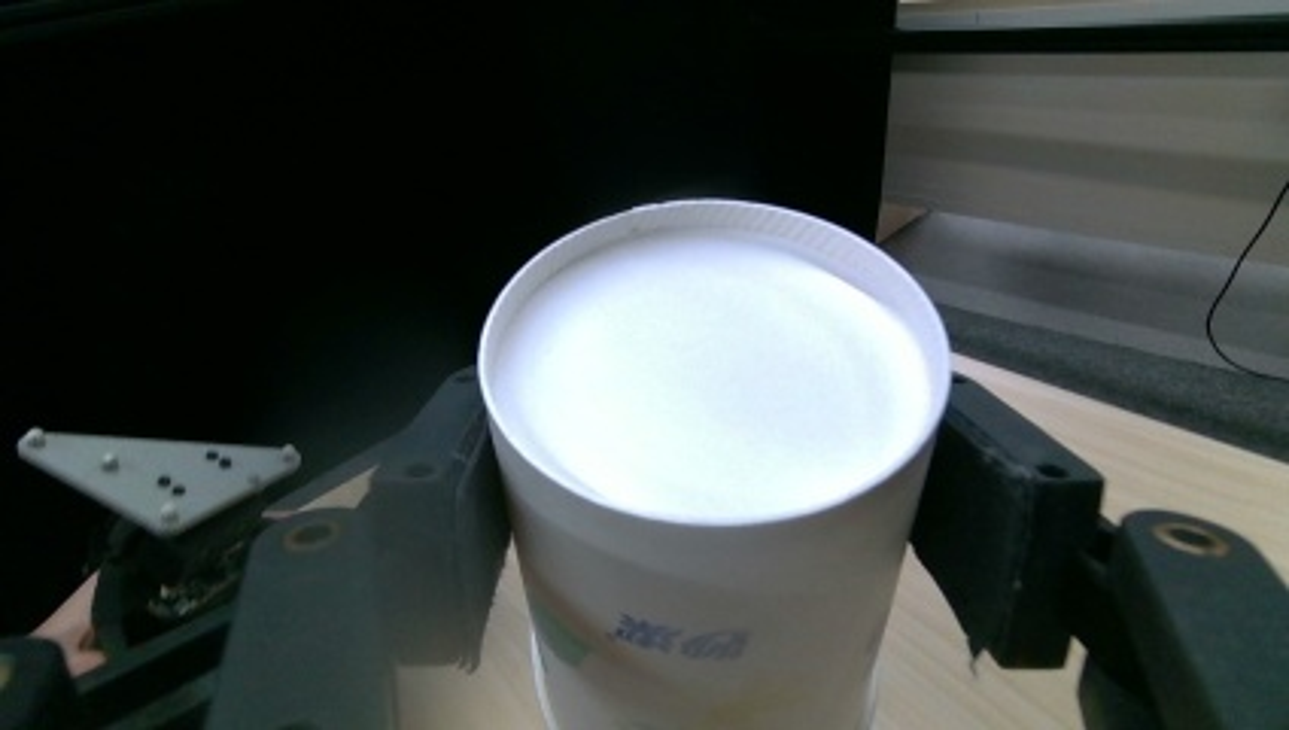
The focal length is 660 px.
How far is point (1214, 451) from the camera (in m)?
0.401
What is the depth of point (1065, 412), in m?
0.452
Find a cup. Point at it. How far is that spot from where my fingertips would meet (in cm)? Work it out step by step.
Where the fingertips would meet: pixel (695, 402), depth ≈ 11.2 cm
Cup: pixel (712, 342), depth ≈ 8.2 cm
Ahead = object depth - fingertip depth = 8.2 - 11.2 = -3.0 cm
Right of the fingertips ≈ 0.0 cm
Down from the fingertips ≈ -0.9 cm
Straight-line distance = √(ahead² + right² + down²) = √((-3.0)² + 0.0² + (-0.9)²) = 3.1 cm
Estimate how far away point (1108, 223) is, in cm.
144.8
